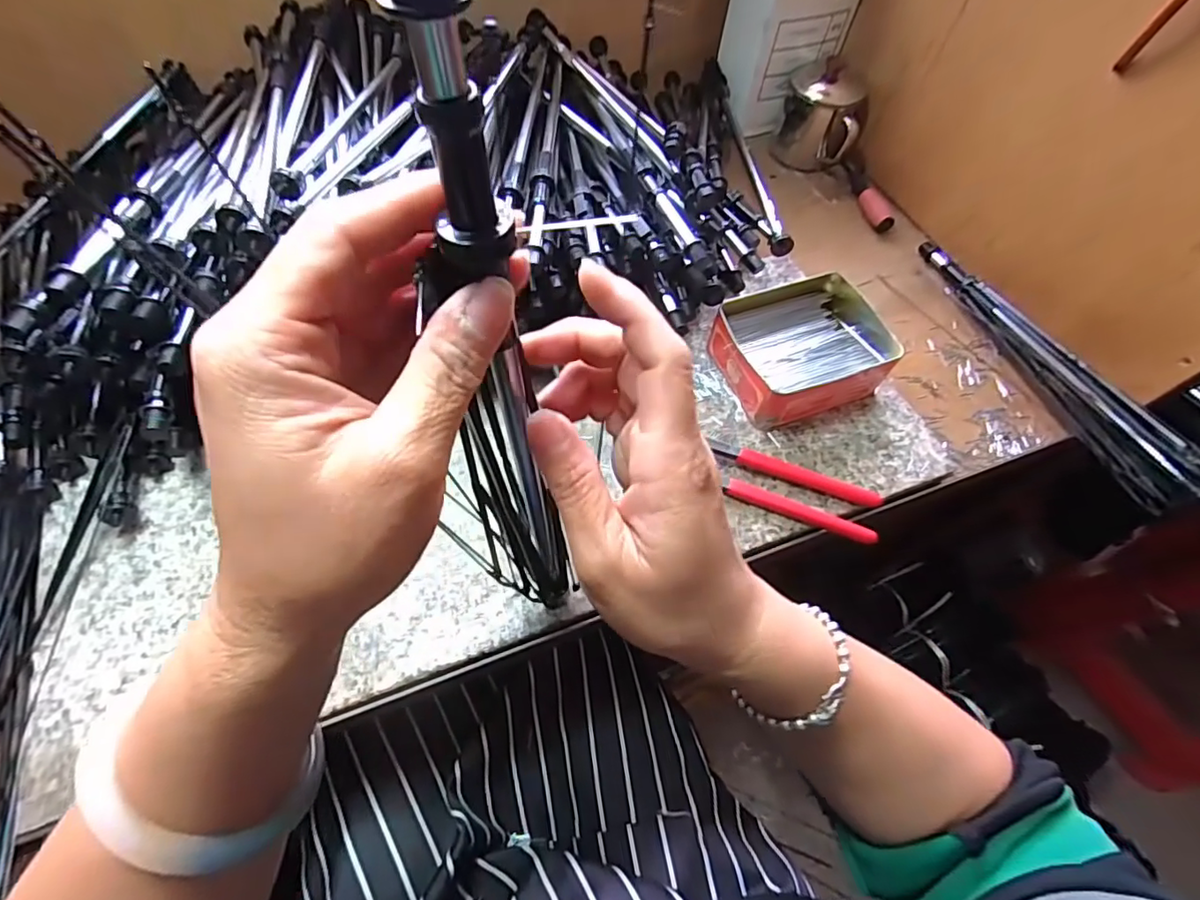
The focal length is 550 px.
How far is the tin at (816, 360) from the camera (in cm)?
44.9
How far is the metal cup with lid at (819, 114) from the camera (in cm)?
61.2
